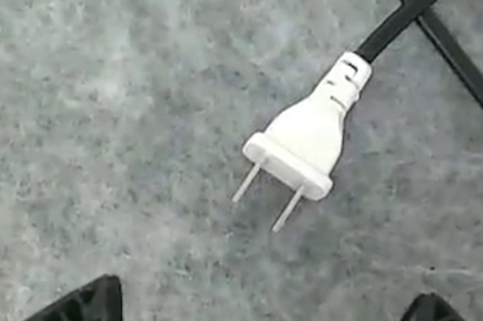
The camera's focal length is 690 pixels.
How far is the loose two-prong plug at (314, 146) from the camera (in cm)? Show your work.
True span ≈ 1.9 cm
Edge pixels: (283, 112), (333, 167)
Span in the image = √((333 − 283)² + (167 − 112)²) = 74 px
Depth = focal length × true span / span in the image = 690 × 1.9 / 74 = 17.7 cm
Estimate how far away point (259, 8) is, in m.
0.191
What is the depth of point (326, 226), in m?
0.184
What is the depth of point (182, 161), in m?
0.185
